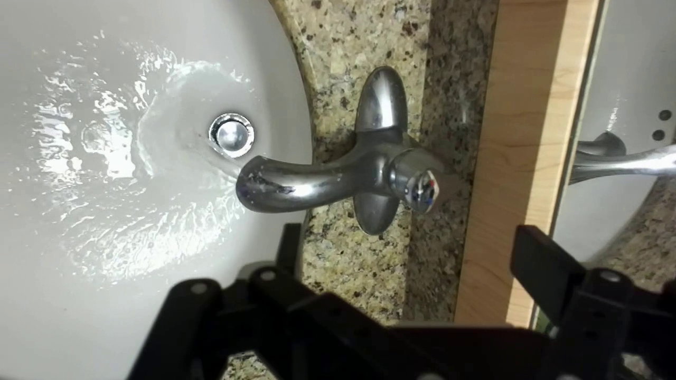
distance camera pixel column 477, row 95
[inches] Answer: The distance between the camera and pixel column 477, row 95 comes out to 12.1 inches.
What's the range from the camera to pixel column 363, row 118 (inches)? Answer: Relative to the camera, pixel column 363, row 118 sits at a depth of 13.5 inches.
Which is nearer in depth, the round silver drain at pixel column 232, row 135 or the small shiny silver metal tap at pixel column 369, row 166? Answer: Between the round silver drain at pixel column 232, row 135 and the small shiny silver metal tap at pixel column 369, row 166, the one that comes first in depth is the small shiny silver metal tap.
am i right that pixel column 644, row 138 is further from camera than pixel column 92, row 55
(yes/no) Answer: Yes.
Looking at this photo, what's the depth of pixel column 55, row 245 (inches)? Answer: The picture puts pixel column 55, row 245 at a depth of 15.1 inches.
How far off is pixel column 418, row 307 from whoever took this picture (inches)? Answer: The picture puts pixel column 418, row 307 at a depth of 16.6 inches.
If I'm looking through this camera, how far away is pixel column 54, row 214 (inches)? Answer: Pixel column 54, row 214 appears at a camera distance of 15.0 inches.
